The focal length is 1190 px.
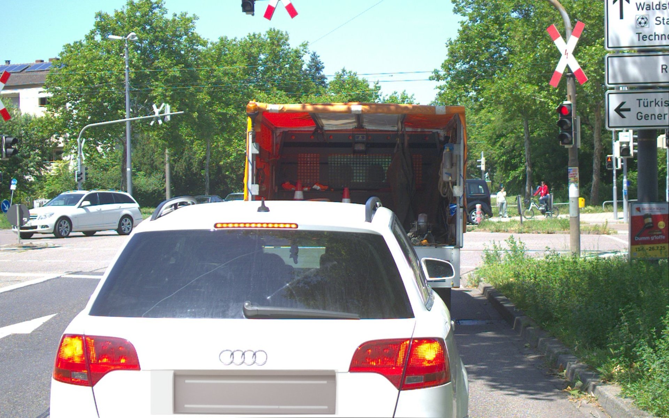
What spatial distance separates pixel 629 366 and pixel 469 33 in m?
61.0

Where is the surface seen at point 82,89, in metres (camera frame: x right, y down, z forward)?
(-15.94, -7.31, 76.28)

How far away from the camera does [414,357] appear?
4398 millimetres

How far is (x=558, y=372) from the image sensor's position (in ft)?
32.7

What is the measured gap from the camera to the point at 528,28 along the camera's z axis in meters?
62.3

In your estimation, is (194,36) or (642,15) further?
(194,36)

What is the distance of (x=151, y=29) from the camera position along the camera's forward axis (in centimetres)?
7556

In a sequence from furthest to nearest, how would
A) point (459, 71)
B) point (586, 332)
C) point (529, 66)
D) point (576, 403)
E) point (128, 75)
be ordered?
point (128, 75) > point (459, 71) > point (529, 66) > point (586, 332) > point (576, 403)

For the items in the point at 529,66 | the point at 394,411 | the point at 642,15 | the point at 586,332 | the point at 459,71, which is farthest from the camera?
the point at 459,71

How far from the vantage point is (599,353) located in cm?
972

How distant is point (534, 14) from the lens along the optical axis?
7125cm

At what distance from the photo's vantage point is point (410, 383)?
448 centimetres

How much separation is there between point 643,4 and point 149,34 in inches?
2353

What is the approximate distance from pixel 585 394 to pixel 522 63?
6362cm

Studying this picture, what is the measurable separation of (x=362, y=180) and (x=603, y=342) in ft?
18.8

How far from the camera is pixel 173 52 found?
76537 millimetres

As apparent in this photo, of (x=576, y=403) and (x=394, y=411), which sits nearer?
(x=394, y=411)

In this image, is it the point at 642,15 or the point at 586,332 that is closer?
the point at 586,332

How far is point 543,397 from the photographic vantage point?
28.9 feet

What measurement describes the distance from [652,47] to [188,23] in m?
61.5

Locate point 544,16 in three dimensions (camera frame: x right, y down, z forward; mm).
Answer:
(10890, -9574, 61165)

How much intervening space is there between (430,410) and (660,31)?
1507 centimetres

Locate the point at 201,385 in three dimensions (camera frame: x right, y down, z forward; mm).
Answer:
(-477, 652, 4346)
